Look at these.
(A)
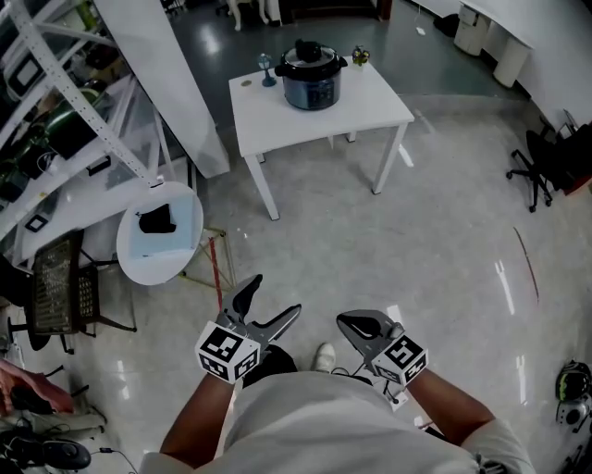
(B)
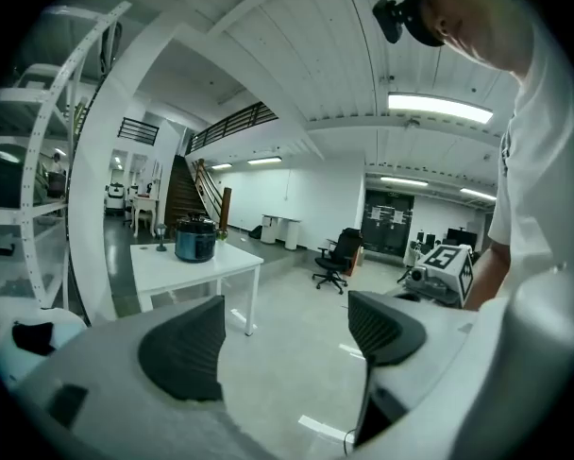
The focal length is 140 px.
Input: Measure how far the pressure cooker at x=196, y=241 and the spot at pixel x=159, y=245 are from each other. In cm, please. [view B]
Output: 50 cm
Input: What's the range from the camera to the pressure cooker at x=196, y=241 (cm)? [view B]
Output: 72 cm
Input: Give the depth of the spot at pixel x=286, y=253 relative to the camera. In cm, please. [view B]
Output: 316 cm
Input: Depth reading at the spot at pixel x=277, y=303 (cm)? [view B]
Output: 173 cm
